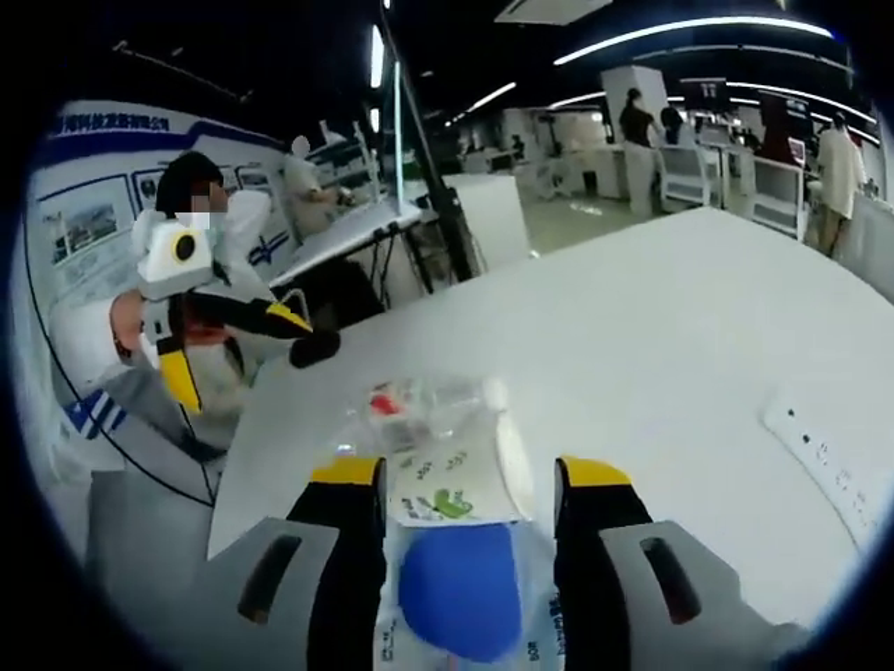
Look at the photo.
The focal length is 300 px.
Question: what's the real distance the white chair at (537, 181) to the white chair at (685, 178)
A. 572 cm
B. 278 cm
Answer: B.

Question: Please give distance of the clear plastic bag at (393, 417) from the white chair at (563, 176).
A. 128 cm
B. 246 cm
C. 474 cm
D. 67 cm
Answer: C.

